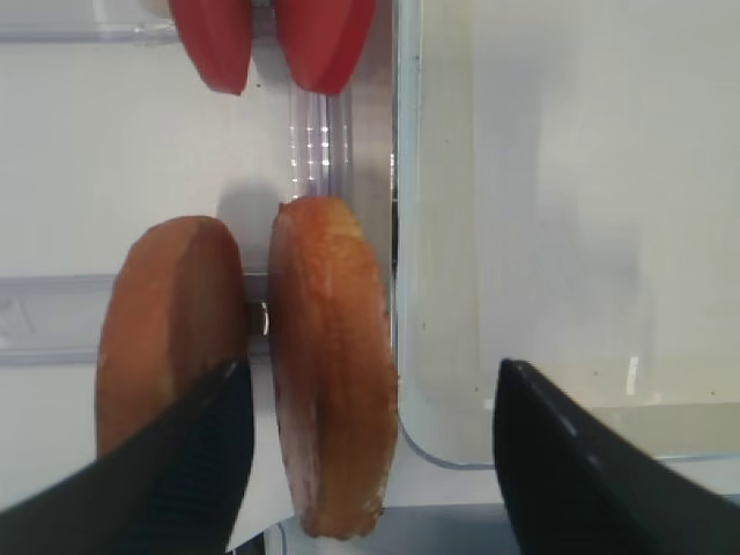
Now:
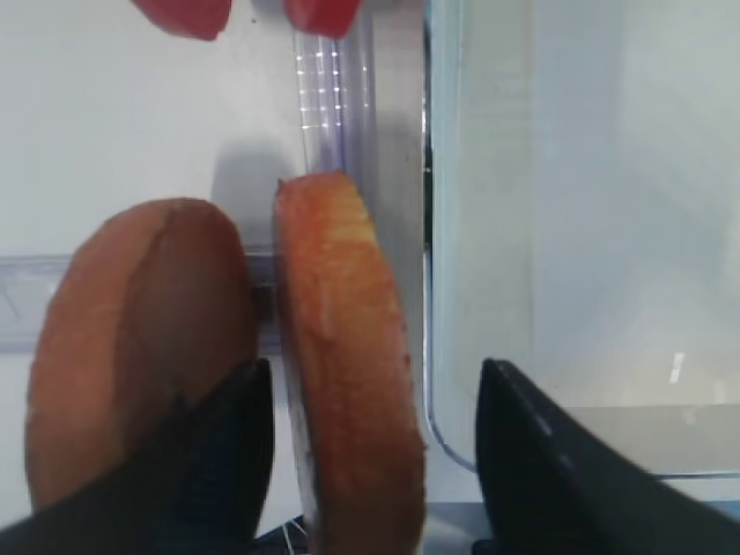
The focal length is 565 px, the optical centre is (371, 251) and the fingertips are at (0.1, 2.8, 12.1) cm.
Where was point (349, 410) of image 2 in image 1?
[344, 348]
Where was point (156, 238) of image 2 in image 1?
[192, 240]
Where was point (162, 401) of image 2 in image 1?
[195, 365]
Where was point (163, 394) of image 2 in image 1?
[195, 360]
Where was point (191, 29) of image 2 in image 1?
[226, 84]
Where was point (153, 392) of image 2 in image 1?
[188, 356]
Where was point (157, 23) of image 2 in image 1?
[203, 77]
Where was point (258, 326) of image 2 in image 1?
[248, 337]
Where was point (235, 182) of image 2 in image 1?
[236, 212]
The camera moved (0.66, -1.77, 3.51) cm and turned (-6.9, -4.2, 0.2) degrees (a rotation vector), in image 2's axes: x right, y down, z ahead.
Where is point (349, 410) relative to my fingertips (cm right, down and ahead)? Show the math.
Same point in image 1: (344, 348)
Lens distortion: small
Corrected for the turn = (344, 348) rotated by (6.9, 4.2, -0.2) degrees = (386, 279)
Disparity in y = 279 - 410 = -131 px
Pixels from centre = 279 - 251 = 28 px
Depth = (focal length * move down - pixels from centre * move ahead) / disparity = (565 * (-1.77) - 28 * 3.51) / (-131) = (-1000.05 - 98.28) / (-131) = -1098.33 / (-131) = 8.4 cm
Right of the camera = (x - centre x) * depth / focal length = (349 - 371) * 8.4 / 565 = -0.3 cm
Down from the camera = (y - centre y) * depth / focal length = (410 - 251) * 8.4 / 565 = 2.4 cm
From the fingertips = (right, down, depth) - fingertips = (-0.3, 2.4, 8.4) - (0.1, 2.8, 12.1) = (-0.4, -0.4, -3.7) cm
Is that point where the fingertips would close? maybe
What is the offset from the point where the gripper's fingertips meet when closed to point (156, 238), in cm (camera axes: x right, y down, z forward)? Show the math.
Same point in image 1: (192, 240)
Lens distortion: small
Corrected for the turn = (192, 240) rotated by (6.9, 4.2, -0.2) degrees = (235, 173)
Disparity in x = 235 - 156 = 79 px
Pixels from centre = 235 - 371 = -136 px
Depth = (focal length * move right - pixels from centre * move ahead) / disparity = (565 * 0.66 - (-136) * 3.51) / 79 = (372.9 - (-477.36)) / 79 = 850.26 / 79 = 10.8 cm
Right of the camera = (x - centre x) * depth / focal length = (156 - 371) * 10.8 / 565 = -4.1 cm
Down from the camera = (y - centre y) * depth / focal length = (238 - 251) * 10.8 / 565 = -0.2 cm
From the fingertips = (right, down, depth) - fingertips = (-4.1, -0.2, 10.8) - (0.1, 2.8, 12.1) = (-4.2, -3.0, -1.3) cm
Is that point where the fingertips would close? no
